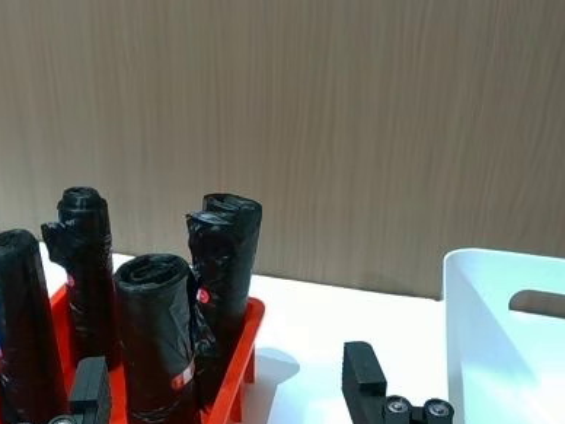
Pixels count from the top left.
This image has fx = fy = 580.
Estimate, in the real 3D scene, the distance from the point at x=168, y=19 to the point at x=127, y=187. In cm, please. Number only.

20.0

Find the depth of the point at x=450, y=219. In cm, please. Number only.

59.7

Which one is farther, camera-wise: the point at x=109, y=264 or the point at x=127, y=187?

point at x=127, y=187

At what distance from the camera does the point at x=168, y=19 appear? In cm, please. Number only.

56.8

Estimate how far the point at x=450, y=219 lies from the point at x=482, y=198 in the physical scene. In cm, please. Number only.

3.6

